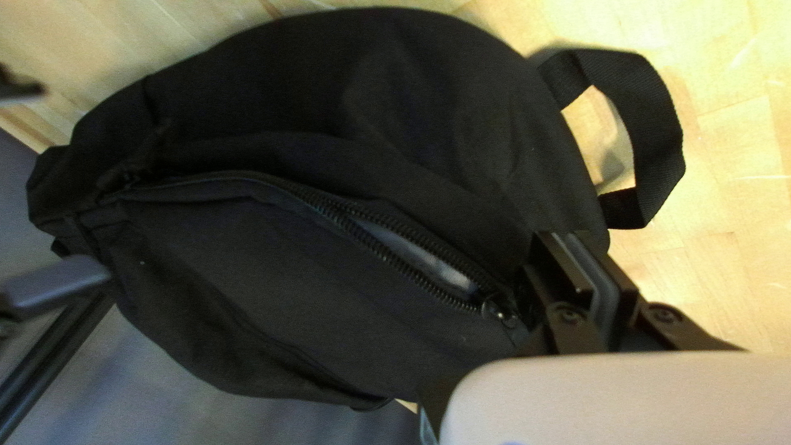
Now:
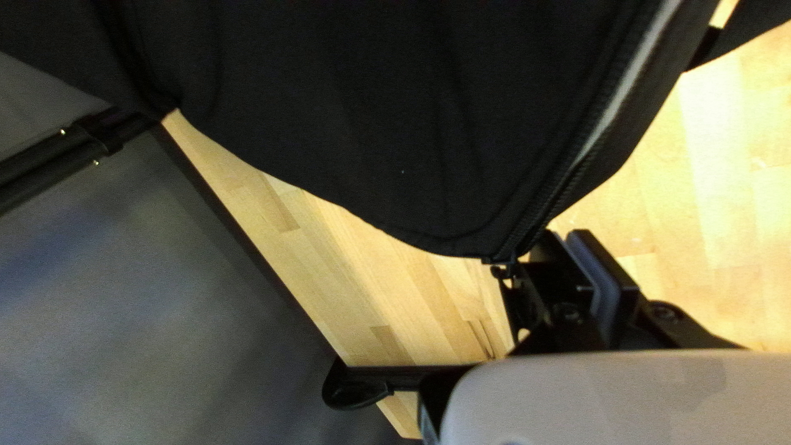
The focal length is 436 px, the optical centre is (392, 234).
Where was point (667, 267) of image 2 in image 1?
hidden
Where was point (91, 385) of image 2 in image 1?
[182, 425]
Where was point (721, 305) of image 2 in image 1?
hidden
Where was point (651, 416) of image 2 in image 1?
on the gripper
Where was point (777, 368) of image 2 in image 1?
on the gripper
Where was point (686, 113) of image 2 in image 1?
hidden
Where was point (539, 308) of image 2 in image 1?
on the gripper
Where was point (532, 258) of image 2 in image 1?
on the gripper
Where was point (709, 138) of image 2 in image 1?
hidden
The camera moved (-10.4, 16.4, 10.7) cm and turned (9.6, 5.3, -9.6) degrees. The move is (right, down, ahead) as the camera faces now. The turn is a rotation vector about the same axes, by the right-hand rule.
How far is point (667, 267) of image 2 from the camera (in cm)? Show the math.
In image 1: hidden, so can't triangulate
Depth by eye ≈ 31.0 cm
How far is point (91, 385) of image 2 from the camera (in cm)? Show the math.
In image 1: (182, 425)
Lens distortion: small
With the camera's turn undone = (182, 425) rotated by (-9.6, -5.3, 9.6) degrees = (67, 485)
Shift in y = 485 - 385 = 100 px
Pixels from centre = 485 - 234 = 251 px
Depth = (focal length * move down - pixels from centre * move ahead) / shift = (436 * 16.4 - 251 * 10.7) / 100 = (7150.4 - 2685.7) / 100 = 4464.7 / 100 = 44.6 cm
